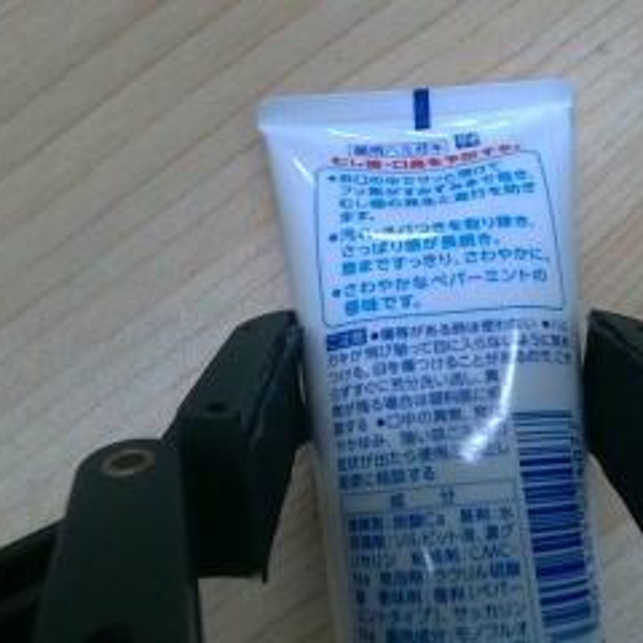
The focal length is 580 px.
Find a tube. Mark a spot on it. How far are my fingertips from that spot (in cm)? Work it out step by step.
Where the fingertips would meet: pixel (432, 332), depth ≈ 11.2 cm
Tube: pixel (435, 373), depth ≈ 8.4 cm
Ahead = object depth − fingertip depth = 8.4 − 11.2 = -2.8 cm
Right of the fingertips ≈ -0.2 cm
Down from the fingertips ≈ 0.6 cm
Distance = √(ahead² + right² + down²) = √((-2.8)² + (-0.2)² + 0.6²) = 2.9 cm
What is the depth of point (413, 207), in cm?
9.0
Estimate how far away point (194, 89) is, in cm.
12.3
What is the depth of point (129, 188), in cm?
12.1
